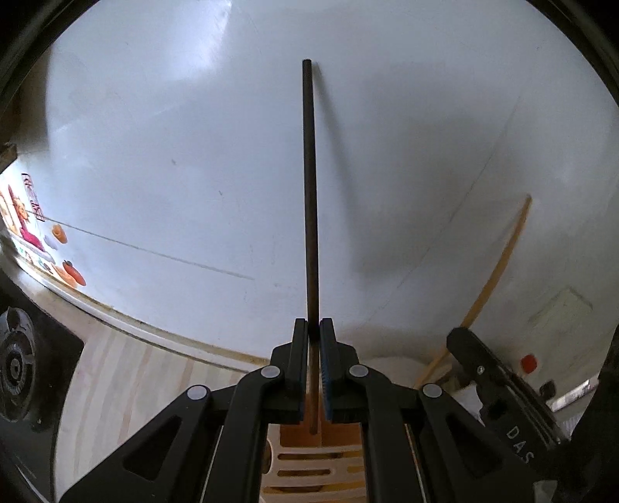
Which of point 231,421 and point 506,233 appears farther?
point 506,233

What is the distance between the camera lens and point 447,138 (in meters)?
0.10

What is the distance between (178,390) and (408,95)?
0.41 m

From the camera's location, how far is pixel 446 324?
235mm

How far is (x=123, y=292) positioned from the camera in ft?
0.77

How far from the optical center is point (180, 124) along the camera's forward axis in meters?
0.10

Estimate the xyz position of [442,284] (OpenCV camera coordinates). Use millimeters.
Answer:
(116, 22, 186)

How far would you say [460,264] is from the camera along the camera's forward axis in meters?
0.17

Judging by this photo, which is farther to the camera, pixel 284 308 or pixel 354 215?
pixel 284 308

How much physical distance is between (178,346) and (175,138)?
30.6cm

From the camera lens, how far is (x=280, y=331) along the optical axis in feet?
0.82

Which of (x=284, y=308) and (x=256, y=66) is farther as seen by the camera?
(x=284, y=308)

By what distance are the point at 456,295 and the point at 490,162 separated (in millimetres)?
135

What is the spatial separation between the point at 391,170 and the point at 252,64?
0.298 feet

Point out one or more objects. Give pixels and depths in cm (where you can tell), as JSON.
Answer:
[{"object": "white tiled wall", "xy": [193, 155], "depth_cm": 11.6}, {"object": "striped counter", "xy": [115, 387]}, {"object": "dark chopstick", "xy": [310, 194], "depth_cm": 10.5}, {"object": "gas stove", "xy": [15, 368]}]

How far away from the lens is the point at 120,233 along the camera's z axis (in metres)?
0.16

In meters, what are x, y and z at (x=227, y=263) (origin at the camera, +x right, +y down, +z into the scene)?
(-0.064, 0.003, 0.180)

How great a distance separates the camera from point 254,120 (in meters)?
0.10
